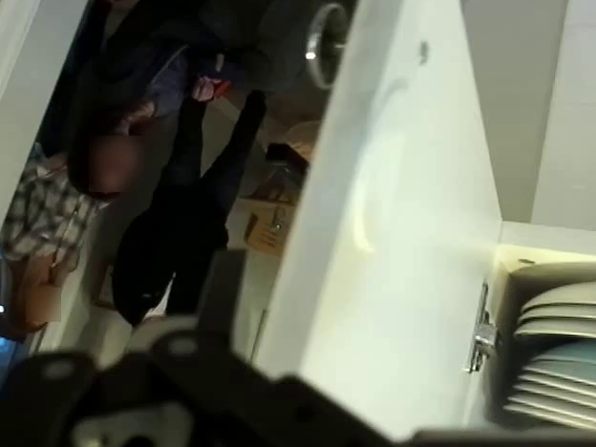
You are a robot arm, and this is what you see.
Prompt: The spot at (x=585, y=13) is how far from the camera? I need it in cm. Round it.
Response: About 91 centimetres.

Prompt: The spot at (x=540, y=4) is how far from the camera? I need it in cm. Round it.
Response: About 95 centimetres.

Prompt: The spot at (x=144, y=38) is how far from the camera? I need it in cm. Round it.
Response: About 229 centimetres.

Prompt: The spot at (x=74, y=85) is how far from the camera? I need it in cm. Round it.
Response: About 241 centimetres.

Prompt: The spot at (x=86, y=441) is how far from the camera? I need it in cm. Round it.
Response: About 11 centimetres.

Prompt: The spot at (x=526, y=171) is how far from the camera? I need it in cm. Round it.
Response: About 88 centimetres.

